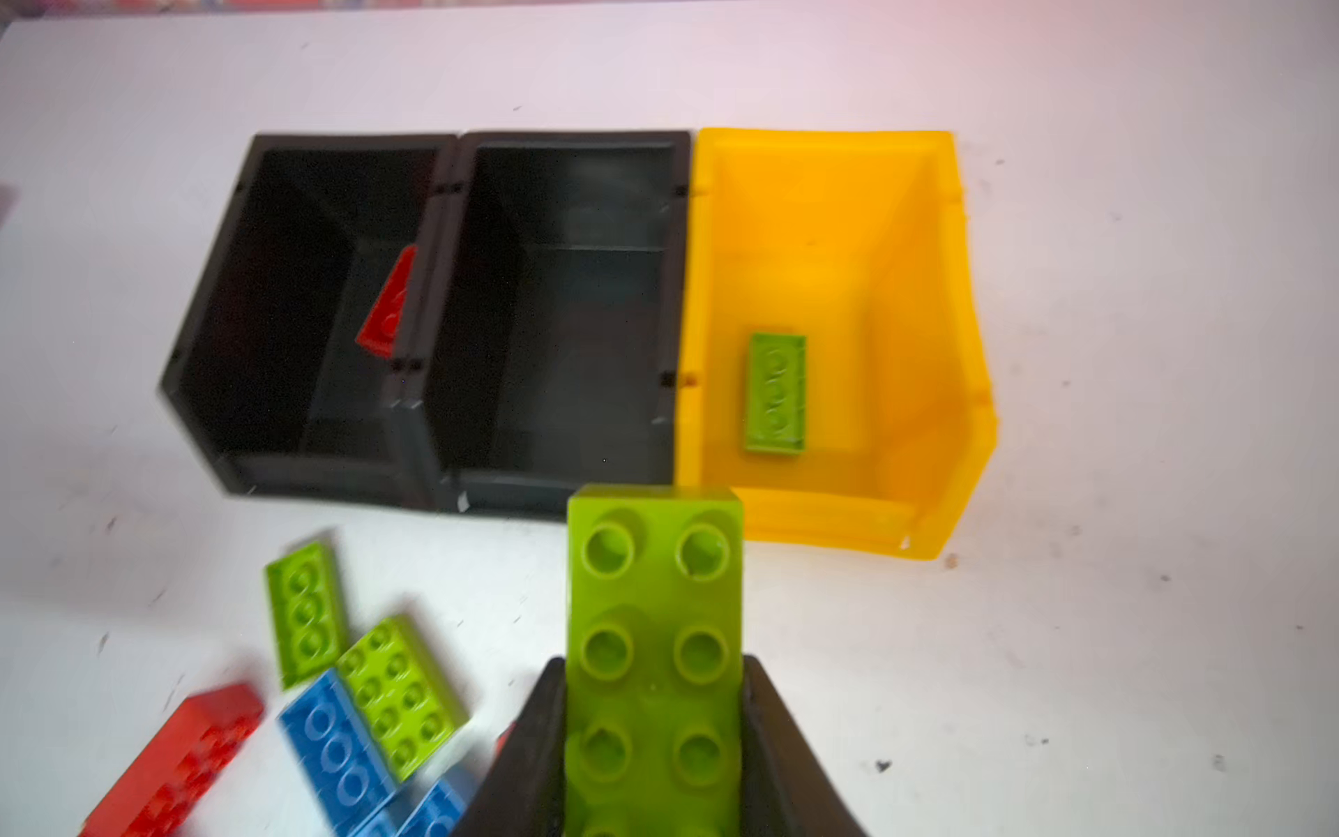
If you packed items into a bag while scanning the picture left to right, would the red lego at x=146, y=806 go in after the blue lego at x=351, y=780? Return JSON.
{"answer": "no"}
If the robot finishes with the red lego at x=146, y=806 and moves on to the green brick at x=411, y=710, is its sideways motion in the image to the left or right? Return JSON.
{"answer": "right"}
Answer false or true: the yellow bin at x=825, y=219 would be the shorter one if set beside the green brick at x=411, y=710. Return JSON.
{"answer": "false"}
